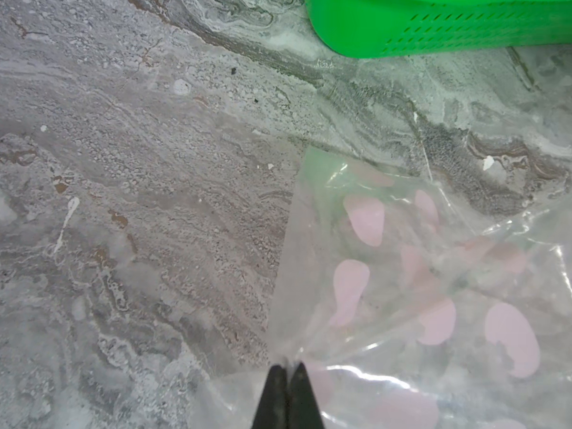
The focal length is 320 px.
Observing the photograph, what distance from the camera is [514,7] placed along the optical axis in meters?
0.167

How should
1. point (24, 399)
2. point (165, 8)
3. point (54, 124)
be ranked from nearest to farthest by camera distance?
point (24, 399)
point (54, 124)
point (165, 8)

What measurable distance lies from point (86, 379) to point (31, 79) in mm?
152

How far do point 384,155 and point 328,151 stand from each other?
0.039 meters

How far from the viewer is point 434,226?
20.7 centimetres

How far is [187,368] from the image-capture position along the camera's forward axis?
16.7 centimetres

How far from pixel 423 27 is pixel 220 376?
8.27 inches

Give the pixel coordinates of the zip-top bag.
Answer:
[460, 301]

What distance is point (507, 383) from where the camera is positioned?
0.198 meters

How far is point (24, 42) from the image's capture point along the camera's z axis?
17.9cm

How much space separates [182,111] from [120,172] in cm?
4.8

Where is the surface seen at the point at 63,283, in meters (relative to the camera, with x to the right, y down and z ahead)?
(-0.110, 0.032, 0.163)

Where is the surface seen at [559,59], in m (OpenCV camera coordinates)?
(0.228, -0.121, 0.256)

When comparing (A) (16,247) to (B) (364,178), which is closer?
(A) (16,247)

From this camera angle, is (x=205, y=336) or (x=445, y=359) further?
(x=445, y=359)

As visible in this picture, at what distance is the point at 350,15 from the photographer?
0.563 ft

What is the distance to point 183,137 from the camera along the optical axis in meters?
0.187

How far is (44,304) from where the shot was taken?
160 mm
